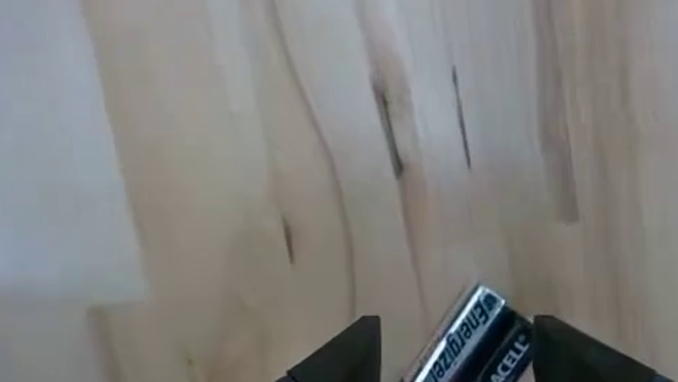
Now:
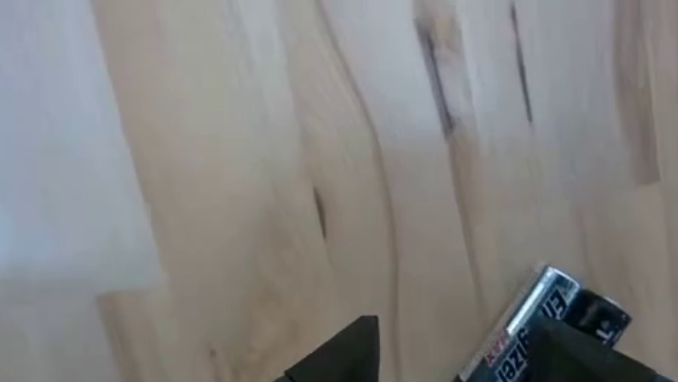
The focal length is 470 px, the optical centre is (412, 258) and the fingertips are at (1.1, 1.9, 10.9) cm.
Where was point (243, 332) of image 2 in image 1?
[218, 342]
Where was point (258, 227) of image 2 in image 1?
[232, 247]
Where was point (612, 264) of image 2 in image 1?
[538, 286]
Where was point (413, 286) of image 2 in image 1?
[367, 302]
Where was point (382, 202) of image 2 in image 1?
[341, 230]
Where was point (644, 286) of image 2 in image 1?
[567, 305]
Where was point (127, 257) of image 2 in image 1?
[116, 275]
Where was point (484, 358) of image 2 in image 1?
[423, 363]
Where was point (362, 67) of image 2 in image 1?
[326, 117]
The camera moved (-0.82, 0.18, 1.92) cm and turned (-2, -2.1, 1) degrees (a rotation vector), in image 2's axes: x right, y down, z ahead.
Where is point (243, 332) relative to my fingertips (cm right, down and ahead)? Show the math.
In image 1: (218, 342)
Lens distortion: small
Corrected for the turn = (218, 342) rotated by (2, 2.1, -1) degrees = (240, 327)
Shift in y = 327 − 332 = -5 px, too small to triangulate
Depth ≈ 12.3 cm
Right of the camera = (x − centre x) × depth / focal length = (243 − 412) × 12.3 / 470 = -4.4 cm
Down from the camera = (y − centre y) × depth / focal length = (332 − 258) × 12.3 / 470 = 1.9 cm
From the fingertips = (right, down, depth) − fingertips = (-4.4, 1.9, 12.3) − (1.1, 1.9, 10.9) = (-5.5, 0.0, 1.4) cm
Is that point where the fingertips would close? no
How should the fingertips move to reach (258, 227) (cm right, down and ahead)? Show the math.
In image 1: (232, 247)
Lens distortion: small
Corrected for the turn = (232, 247) rotated by (2, 2.1, -1) degrees = (251, 234)
Shift in x = 251 − 258 = -7 px, too small to triangulate
Depth ≈ 11.9 cm
Right of the camera = (x − centre x) × depth / focal length = (258 − 412) × 11.9 / 470 = -3.9 cm
Down from the camera = (y − centre y) × depth / focal length = (227 − 258) × 11.9 / 470 = -0.8 cm
From the fingertips = (right, down, depth) − fingertips = (-3.9, -0.8, 11.9) − (1.1, 1.9, 10.9) = (-5.0, -2.7, 1.0) cm
Is that point where the fingertips would close? no
